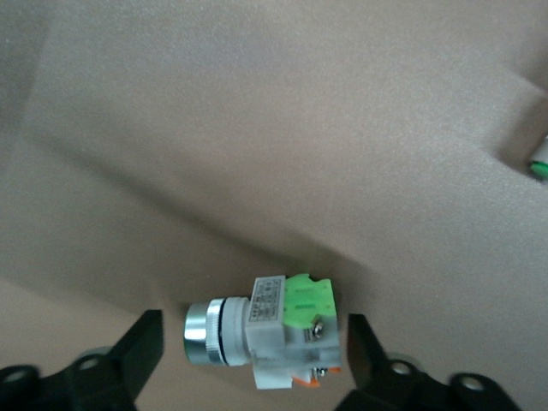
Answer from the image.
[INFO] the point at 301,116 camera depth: 13 centimeters
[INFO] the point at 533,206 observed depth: 13 centimeters
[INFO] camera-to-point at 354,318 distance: 14 centimeters
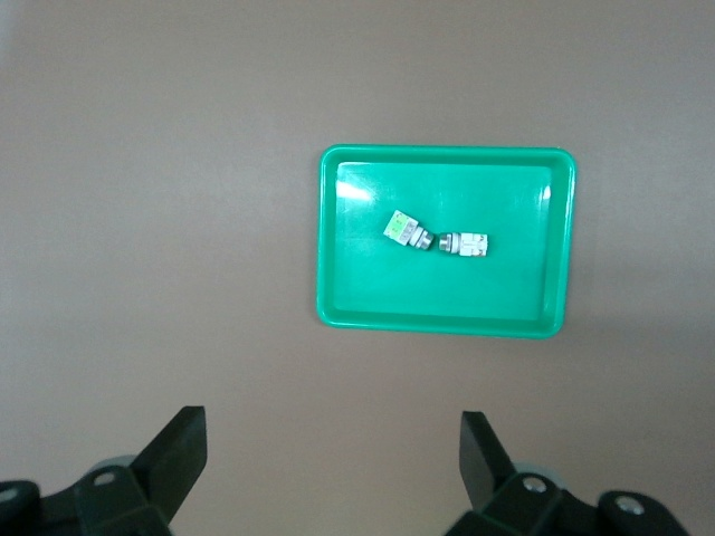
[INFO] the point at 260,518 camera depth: 69 centimeters
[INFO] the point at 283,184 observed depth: 62 centimeters
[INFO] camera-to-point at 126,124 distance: 63 centimeters
